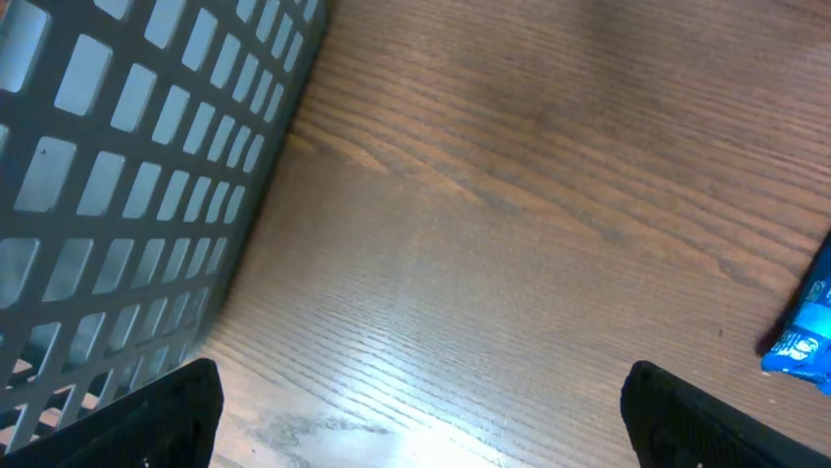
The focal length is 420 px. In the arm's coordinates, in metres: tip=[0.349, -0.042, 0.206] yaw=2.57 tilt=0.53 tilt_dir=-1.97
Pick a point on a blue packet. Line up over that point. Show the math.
Blue packet: pixel (797, 356)
Going straight down, the gripper lands at: (446, 299)
Offset right in the picture ≈ 0.224 m
Offset up in the picture ≈ -0.031 m
Picture right, in the arm's axes = (cos(yaw), sin(yaw)) = (cos(2.57), sin(2.57)) = (-0.841, 0.541)
Picture up, in the arm's axes = (-sin(yaw), cos(yaw)) = (-0.541, -0.841)
Move = offset right · picture right + offset up · picture up = 0.224 · (-0.841, 0.541) + (-0.031) · (-0.541, -0.841) = (-0.172, 0.147) m
New position = tip + move = (0.349, -0.042) + (-0.172, 0.147) = (0.177, 0.105) m
Length of the move = √((-0.172)² + 0.147²) = 0.226 m
Lined up already (within 0.02 m)? 0.226 ≥ 0.02, so no
